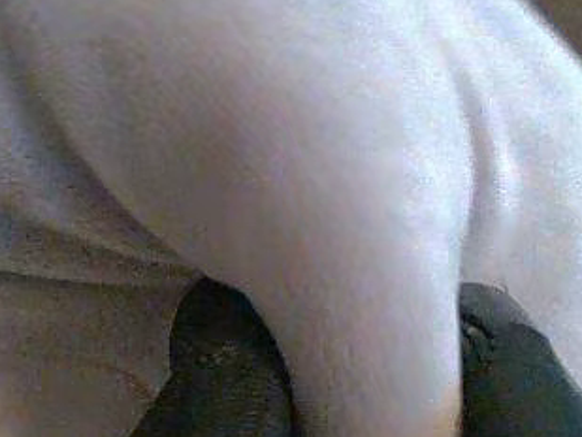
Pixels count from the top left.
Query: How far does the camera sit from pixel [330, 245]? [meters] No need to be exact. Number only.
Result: 0.07
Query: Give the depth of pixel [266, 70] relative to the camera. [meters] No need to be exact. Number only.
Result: 0.07
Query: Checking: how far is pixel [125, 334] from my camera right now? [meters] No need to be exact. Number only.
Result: 0.10
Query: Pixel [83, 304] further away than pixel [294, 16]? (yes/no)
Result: Yes.
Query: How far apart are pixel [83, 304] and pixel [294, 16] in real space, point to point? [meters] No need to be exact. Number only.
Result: 0.05
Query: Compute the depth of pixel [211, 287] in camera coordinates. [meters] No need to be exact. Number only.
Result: 0.08
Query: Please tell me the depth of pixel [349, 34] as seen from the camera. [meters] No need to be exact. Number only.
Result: 0.07
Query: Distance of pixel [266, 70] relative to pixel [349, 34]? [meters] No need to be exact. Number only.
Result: 0.01
